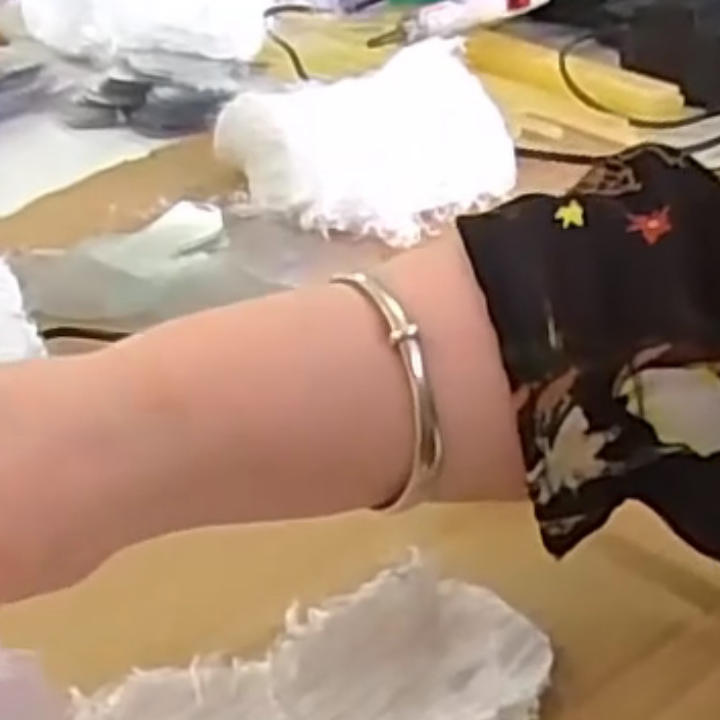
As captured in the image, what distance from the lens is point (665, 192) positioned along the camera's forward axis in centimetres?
30.9

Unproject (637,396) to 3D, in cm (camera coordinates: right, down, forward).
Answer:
(6.7, 0.9, 29.9)

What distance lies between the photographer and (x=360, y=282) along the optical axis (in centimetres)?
29.5

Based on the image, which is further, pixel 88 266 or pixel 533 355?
pixel 88 266

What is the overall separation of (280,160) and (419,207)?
7.7cm

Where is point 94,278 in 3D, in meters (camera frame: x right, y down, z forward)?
(-0.132, -0.041, 0.584)

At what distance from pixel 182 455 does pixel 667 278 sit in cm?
12.6

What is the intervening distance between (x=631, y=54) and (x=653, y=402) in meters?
0.518

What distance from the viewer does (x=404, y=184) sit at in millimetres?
628

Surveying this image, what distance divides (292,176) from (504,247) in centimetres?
32.6

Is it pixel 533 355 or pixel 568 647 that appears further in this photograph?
pixel 568 647

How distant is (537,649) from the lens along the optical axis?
0.350 m

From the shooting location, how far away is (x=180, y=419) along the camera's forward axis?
0.837 feet

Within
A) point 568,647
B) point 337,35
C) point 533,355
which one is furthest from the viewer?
point 337,35

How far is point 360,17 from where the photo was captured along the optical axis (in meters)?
0.987

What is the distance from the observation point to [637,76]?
748 mm

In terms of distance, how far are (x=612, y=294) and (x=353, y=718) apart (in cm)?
13.6

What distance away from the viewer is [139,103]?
804 mm

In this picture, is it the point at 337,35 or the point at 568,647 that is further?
the point at 337,35

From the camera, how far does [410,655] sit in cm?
35.1

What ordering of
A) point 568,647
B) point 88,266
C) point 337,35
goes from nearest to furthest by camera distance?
point 568,647, point 88,266, point 337,35

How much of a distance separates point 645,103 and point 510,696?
485 mm

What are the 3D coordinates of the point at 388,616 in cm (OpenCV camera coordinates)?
(0.8, 7.6, 35.6)
